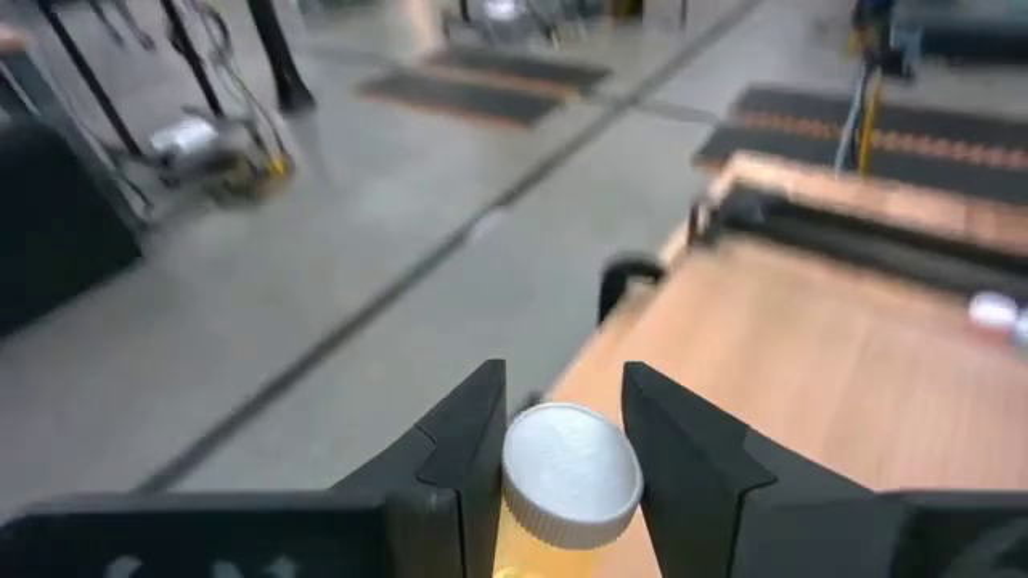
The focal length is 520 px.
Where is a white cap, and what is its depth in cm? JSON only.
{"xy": [572, 474], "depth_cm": 8.9}
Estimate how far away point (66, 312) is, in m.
1.918
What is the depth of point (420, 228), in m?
2.128
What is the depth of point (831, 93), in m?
2.746
